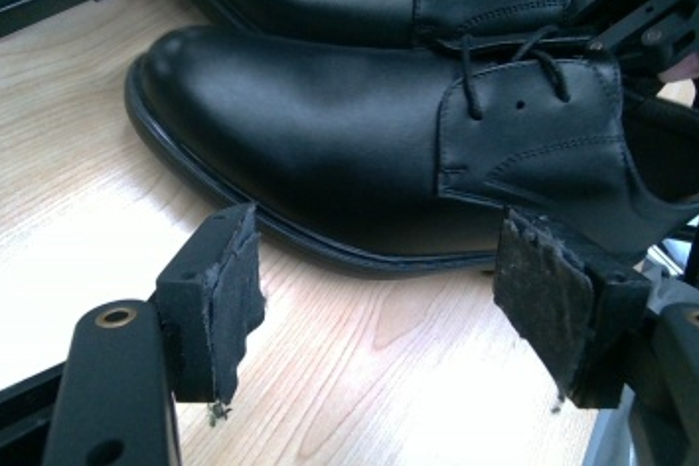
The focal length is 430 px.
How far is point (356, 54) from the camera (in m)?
0.184
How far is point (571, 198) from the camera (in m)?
0.176
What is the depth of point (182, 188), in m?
0.200
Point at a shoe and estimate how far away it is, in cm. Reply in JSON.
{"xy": [380, 145], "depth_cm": 17.2}
